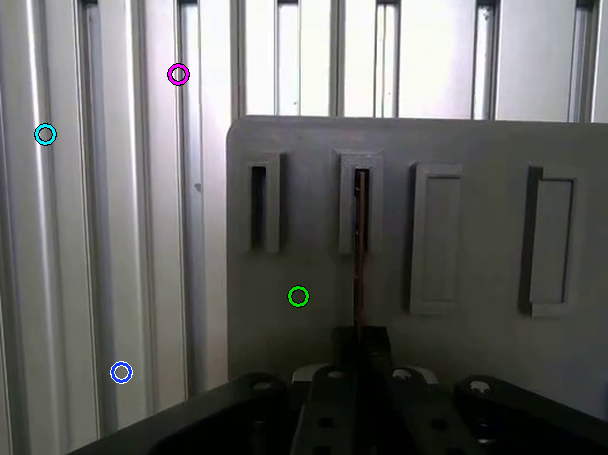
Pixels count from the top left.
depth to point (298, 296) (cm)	18.4
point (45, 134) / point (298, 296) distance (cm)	12.4
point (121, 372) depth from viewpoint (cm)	20.3
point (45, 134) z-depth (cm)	19.1
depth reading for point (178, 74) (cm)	18.5
